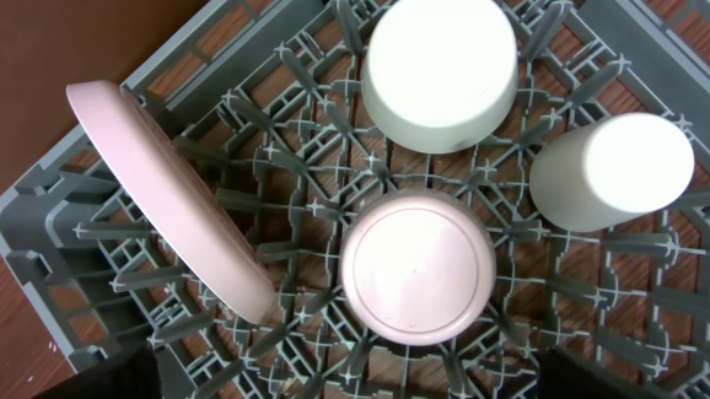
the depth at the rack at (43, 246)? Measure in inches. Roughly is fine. approximately 13 inches
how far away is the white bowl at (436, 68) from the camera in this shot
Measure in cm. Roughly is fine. approximately 27 centimetres
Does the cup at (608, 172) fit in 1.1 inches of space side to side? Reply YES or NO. NO
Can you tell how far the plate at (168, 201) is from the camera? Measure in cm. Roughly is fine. approximately 18 centimetres
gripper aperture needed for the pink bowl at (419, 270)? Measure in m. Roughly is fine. approximately 0.10 metres
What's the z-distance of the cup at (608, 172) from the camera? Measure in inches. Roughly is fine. approximately 9 inches
